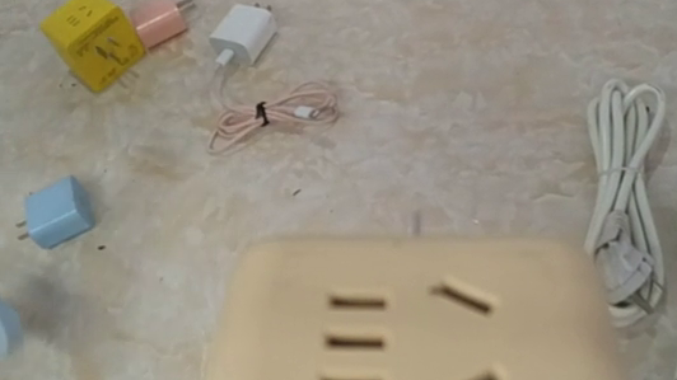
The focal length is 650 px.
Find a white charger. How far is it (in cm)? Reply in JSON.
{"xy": [242, 33], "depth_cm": 52.3}
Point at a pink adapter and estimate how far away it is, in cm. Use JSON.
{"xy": [159, 20], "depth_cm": 55.4}
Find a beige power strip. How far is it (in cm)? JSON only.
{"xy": [407, 338], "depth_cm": 7.7}
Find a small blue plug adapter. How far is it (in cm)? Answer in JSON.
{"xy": [57, 211], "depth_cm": 43.6}
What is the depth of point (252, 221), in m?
0.443
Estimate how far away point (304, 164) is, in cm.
46.6
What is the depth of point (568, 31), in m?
0.512
